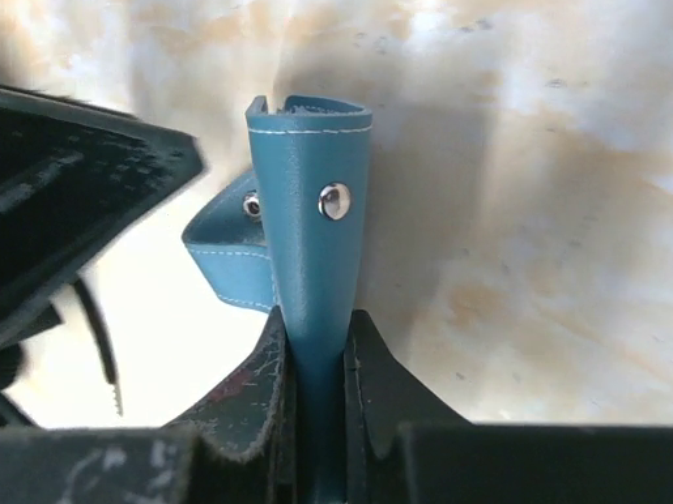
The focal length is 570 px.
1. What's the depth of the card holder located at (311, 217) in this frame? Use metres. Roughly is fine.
Roughly 0.10 m from the viewpoint.
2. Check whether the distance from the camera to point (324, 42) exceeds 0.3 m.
No
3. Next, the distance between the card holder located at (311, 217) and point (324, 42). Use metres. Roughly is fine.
Approximately 0.08 m.
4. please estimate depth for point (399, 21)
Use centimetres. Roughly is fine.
The camera is 14 cm from point (399, 21).
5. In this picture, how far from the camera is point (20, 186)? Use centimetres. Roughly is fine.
Looks like 13 cm.
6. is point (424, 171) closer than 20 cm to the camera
Yes
